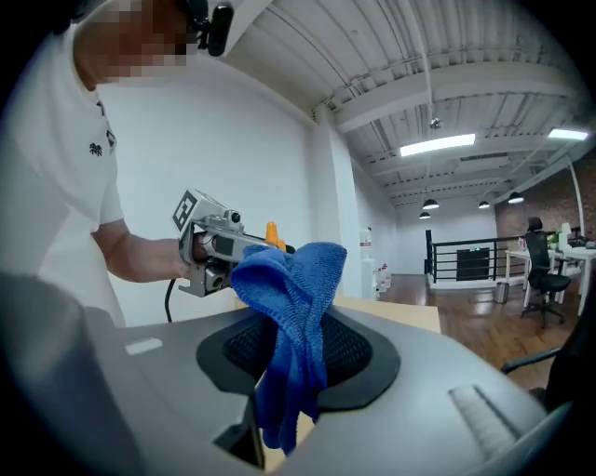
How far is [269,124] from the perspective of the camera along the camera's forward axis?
1.093m

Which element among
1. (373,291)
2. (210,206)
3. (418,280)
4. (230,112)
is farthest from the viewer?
(418,280)

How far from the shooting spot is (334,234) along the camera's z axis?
4.362 feet

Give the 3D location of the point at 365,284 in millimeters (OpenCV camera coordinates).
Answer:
(909, 704, 1807)

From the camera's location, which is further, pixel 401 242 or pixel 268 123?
pixel 401 242

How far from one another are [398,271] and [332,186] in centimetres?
497.0

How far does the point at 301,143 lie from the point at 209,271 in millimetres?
1623

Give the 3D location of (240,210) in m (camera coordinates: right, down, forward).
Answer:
(-0.399, -0.162, 0.888)

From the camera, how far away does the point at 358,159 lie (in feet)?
8.514

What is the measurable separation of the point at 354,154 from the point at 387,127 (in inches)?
32.48

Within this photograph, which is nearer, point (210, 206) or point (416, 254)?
point (210, 206)

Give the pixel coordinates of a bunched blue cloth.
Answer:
(291,326)

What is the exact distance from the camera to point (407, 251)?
14.782 ft

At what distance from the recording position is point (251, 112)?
95.8 centimetres

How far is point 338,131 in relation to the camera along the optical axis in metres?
1.588

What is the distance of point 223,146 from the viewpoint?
80.1cm

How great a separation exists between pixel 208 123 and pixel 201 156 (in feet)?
0.932

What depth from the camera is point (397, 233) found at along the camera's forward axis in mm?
4695
